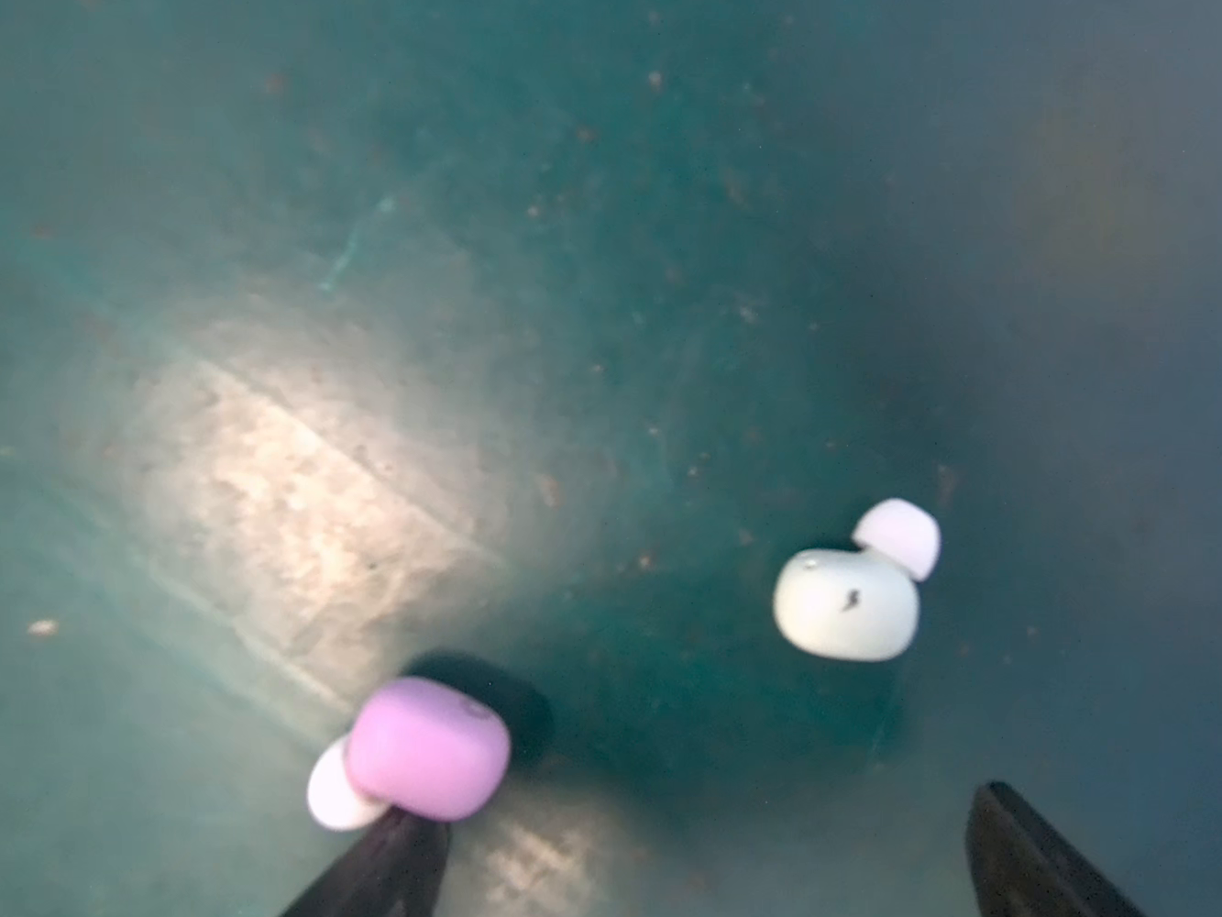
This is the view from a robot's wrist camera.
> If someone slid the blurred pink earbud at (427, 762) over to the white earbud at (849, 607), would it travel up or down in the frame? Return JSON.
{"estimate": "up"}
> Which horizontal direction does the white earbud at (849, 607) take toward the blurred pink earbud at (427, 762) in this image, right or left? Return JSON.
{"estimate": "left"}
